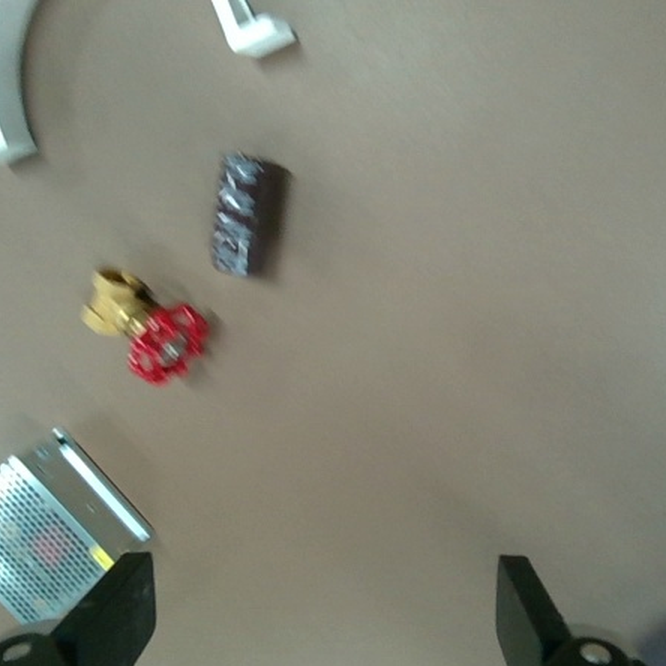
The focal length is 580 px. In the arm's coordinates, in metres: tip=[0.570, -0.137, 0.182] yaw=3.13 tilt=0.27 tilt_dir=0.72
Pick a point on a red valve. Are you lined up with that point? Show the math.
Red valve: pixel (155, 330)
Where the gripper would land: (408, 389)
Gap right in the picture ~ -0.134 m
Gap up in the picture ~ 0.040 m
Picture right, in the arm's axes = (cos(yaw), sin(yaw)) = (cos(3.13), sin(3.13)) = (-1.000, 0.012)
Picture up, in the arm's axes = (-sin(yaw), cos(yaw)) = (-0.012, -1.000)
Move = gap right * picture right + gap up * picture up = -0.134 * (-1.000, 0.012) + 0.040 * (-0.012, -1.000) = (0.134, -0.042) m
New position = tip + move = (0.570, -0.137) + (0.134, -0.042) = (0.704, -0.179) m
Length of the move = sqrt(0.134**2 + (-0.042)**2) = 0.140 m
Lined up (within 0.02 m)? 0.140 >= 0.02, so no
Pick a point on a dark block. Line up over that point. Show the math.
Dark block: pixel (245, 216)
Where the gripper would land: (408, 389)
Gap right in the picture ~ -0.083 m
Gap up in the picture ~ 0.099 m
Picture right, in the arm's axes = (cos(yaw), sin(yaw)) = (cos(3.13), sin(3.13)) = (-1.000, 0.012)
Picture up, in the arm's axes = (-sin(yaw), cos(yaw)) = (-0.012, -1.000)
Move = gap right * picture right + gap up * picture up = -0.083 * (-1.000, 0.012) + 0.099 * (-0.012, -1.000) = (0.082, -0.100) m
New position = tip + move = (0.570, -0.137) + (0.082, -0.100) = (0.652, -0.237) m
Length of the move = sqrt(0.082**2 + (-0.100)**2) = 0.129 m
Already lined up (within 0.02 m)? 0.129 >= 0.02, so no
